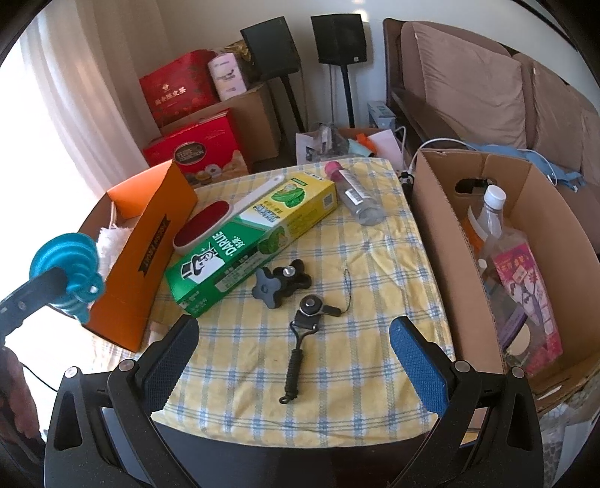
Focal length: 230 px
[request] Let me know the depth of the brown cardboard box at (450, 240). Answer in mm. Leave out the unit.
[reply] 197
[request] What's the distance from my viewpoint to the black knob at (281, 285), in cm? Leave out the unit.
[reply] 22.4
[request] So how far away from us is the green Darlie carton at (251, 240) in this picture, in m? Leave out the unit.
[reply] 0.244
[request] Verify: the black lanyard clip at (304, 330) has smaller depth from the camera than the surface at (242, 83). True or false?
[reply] true
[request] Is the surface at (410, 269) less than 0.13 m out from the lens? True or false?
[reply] false
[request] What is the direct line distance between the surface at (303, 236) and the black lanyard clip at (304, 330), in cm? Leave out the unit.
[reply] 12.2
